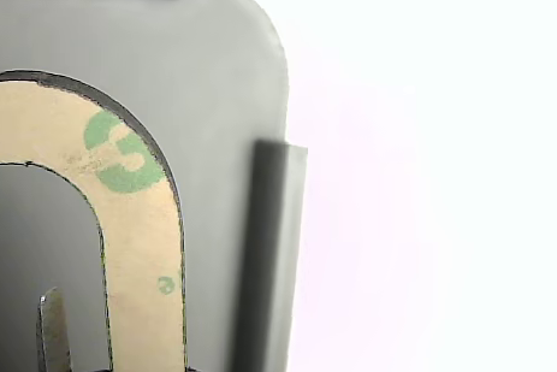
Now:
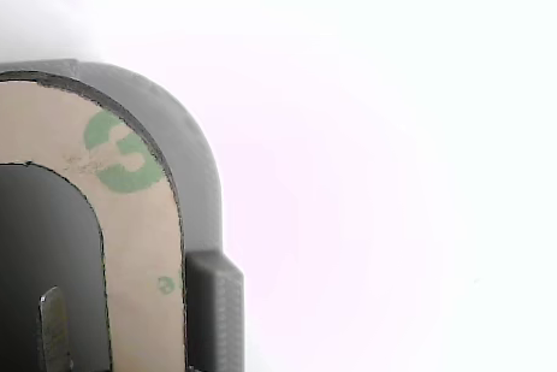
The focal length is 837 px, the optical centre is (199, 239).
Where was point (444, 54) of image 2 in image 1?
[469, 28]
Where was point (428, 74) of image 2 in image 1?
[455, 43]
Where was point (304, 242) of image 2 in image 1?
[340, 172]
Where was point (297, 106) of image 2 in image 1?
[344, 54]
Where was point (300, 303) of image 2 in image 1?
[331, 227]
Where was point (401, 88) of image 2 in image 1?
[431, 51]
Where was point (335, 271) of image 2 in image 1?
[364, 202]
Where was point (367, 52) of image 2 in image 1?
[405, 17]
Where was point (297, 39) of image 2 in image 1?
out of view
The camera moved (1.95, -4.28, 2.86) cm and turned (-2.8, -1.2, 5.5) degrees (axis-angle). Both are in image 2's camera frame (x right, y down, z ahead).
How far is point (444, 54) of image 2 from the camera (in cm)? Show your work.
In image 1: (469, 28)
Lens distortion: too large to triangulate
Estimated depth ≈ 25.0 cm
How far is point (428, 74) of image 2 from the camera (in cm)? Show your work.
In image 1: (455, 43)
Lens distortion: too large to triangulate
Estimated depth ≈ 25.0 cm
